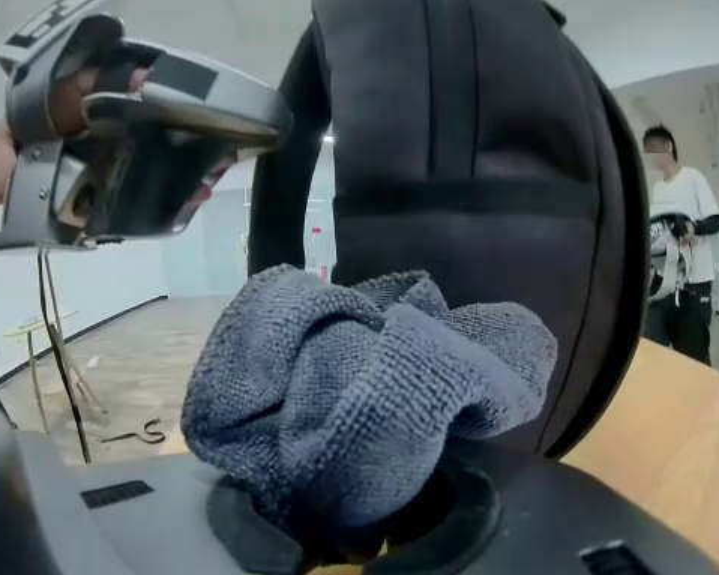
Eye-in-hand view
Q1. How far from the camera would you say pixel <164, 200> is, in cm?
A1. 10.8 cm

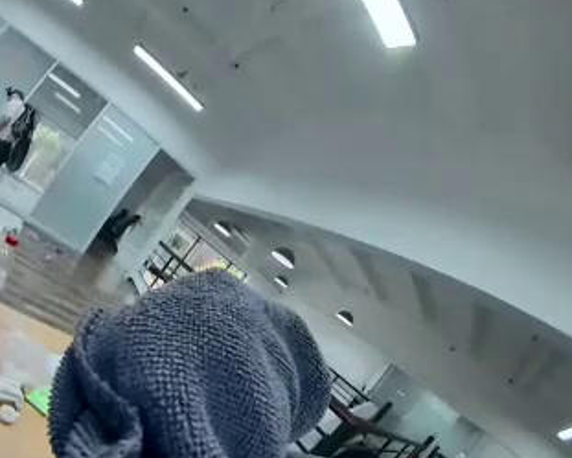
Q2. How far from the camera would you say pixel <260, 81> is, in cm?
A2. 400.2 cm

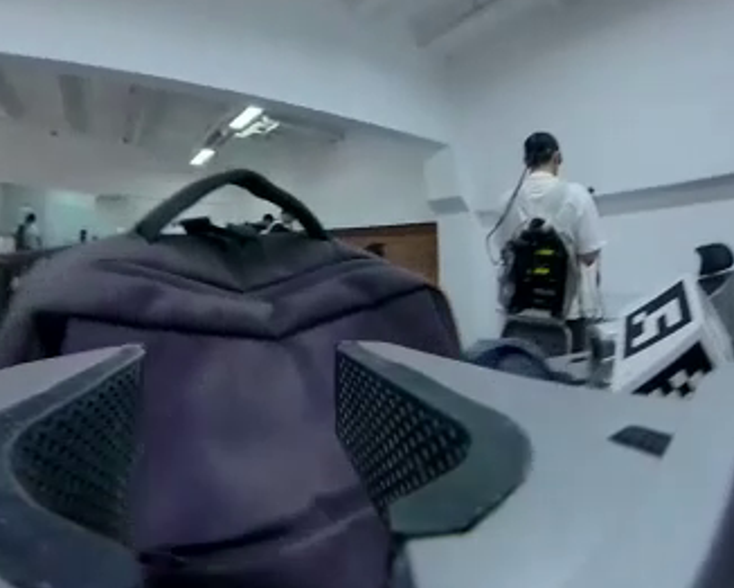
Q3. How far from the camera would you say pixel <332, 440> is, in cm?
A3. 19.6 cm

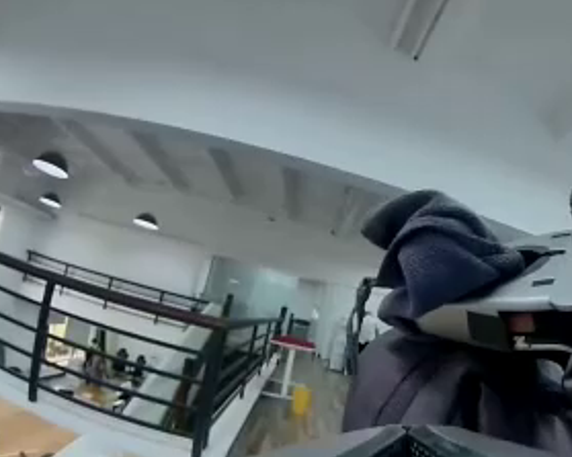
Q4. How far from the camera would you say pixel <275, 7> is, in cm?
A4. 255.2 cm

